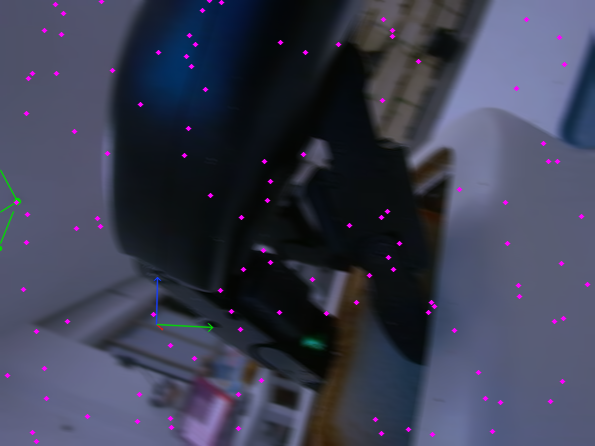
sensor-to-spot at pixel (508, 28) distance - 45.4 cm
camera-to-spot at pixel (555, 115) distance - 27.0 cm
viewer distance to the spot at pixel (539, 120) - 28.9 cm
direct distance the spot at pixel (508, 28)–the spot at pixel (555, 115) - 30.2 cm
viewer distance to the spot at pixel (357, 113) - 6.8 cm
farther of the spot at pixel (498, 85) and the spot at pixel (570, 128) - the spot at pixel (498, 85)
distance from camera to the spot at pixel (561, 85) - 27.9 cm
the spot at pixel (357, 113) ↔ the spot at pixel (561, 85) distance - 34.7 cm
